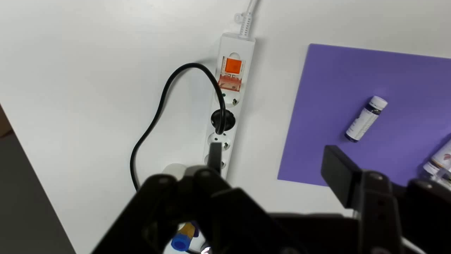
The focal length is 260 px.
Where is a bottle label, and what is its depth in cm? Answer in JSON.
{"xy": [361, 124], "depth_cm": 41.2}
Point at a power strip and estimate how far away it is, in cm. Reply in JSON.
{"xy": [230, 100], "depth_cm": 41.0}
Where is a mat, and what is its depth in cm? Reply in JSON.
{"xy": [327, 81], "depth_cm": 41.1}
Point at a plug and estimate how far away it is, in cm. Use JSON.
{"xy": [230, 120], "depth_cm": 42.5}
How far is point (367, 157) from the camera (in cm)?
46.7
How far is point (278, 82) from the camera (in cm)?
42.1
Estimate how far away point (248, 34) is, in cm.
37.8
